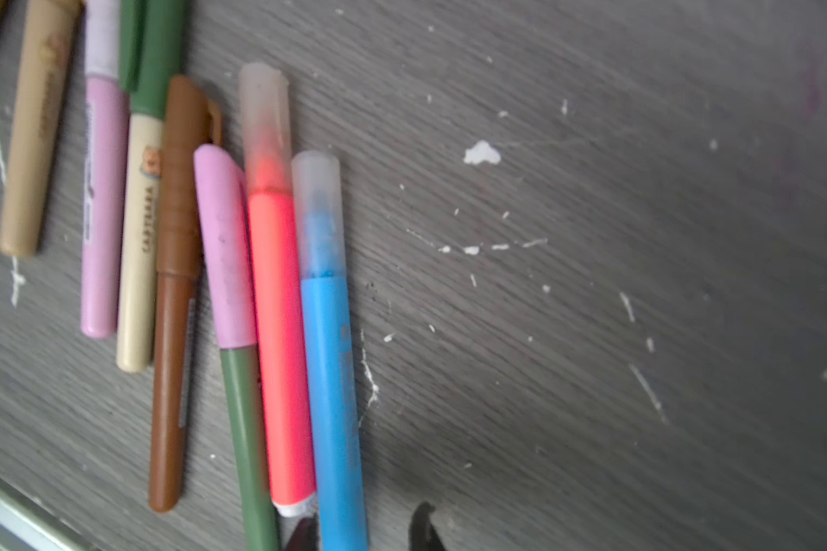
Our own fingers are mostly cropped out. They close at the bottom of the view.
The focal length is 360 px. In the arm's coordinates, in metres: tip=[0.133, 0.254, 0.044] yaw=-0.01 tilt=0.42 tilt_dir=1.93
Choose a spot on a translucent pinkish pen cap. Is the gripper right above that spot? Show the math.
Translucent pinkish pen cap: pixel (260, 80)
Going straight down, the gripper lands at: (380, 470)
Offset right in the image ≈ -0.034 m
Offset up in the image ≈ 0.119 m
Image right, in the arm's axes = (cos(yaw), sin(yaw)) = (cos(-0.01), sin(-0.01)) = (1.000, -0.010)
Image up, in the arm's axes = (-sin(yaw), cos(yaw)) = (0.010, 1.000)
Move = offset right × image right + offset up × image up = -0.034 × (1.000, -0.010) + 0.119 × (0.010, 1.000) = (-0.033, 0.119) m
Target = tip + move = (0.133, 0.254) + (-0.033, 0.119) = (0.100, 0.373) m
Length of the move = √((-0.033)² + 0.119²) = 0.123 m
Lined up (within 0.02 m)? 0.123 ≥ 0.02, so no
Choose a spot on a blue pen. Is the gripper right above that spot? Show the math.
Blue pen: pixel (315, 166)
Going straight down, the gripper lands at: (380, 470)
Offset right in the image ≈ -0.019 m
Offset up in the image ≈ 0.095 m
Image right, in the arm's axes = (cos(yaw), sin(yaw)) = (cos(-0.01), sin(-0.01)) = (1.000, -0.010)
Image up, in the arm's axes = (-sin(yaw), cos(yaw)) = (0.010, 1.000)
Move = offset right × image right + offset up × image up = -0.019 × (1.000, -0.010) + 0.095 × (0.010, 1.000) = (-0.018, 0.095) m
Target = tip + move = (0.133, 0.254) + (-0.018, 0.095) = (0.115, 0.349) m
Length of the move = √((-0.018)² + 0.095²) = 0.097 m
Lined up (within 0.02 m)? 0.097 ≥ 0.02, so no
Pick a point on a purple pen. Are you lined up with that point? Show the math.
Purple pen: pixel (105, 98)
Going straight down, the gripper lands at: (380, 470)
Offset right in the image ≈ -0.087 m
Offset up in the image ≈ 0.117 m
Image right, in the arm's axes = (cos(yaw), sin(yaw)) = (cos(-0.01), sin(-0.01)) = (1.000, -0.010)
Image up, in the arm's axes = (-sin(yaw), cos(yaw)) = (0.010, 1.000)
Move = offset right × image right + offset up × image up = -0.087 × (1.000, -0.010) + 0.117 × (0.010, 1.000) = (-0.086, 0.118) m
Target = tip + move = (0.133, 0.254) + (-0.086, 0.118) = (0.047, 0.372) m
Length of the move = √((-0.086)² + 0.118²) = 0.146 m
Lined up (within 0.02 m)? 0.146 ≥ 0.02, so no
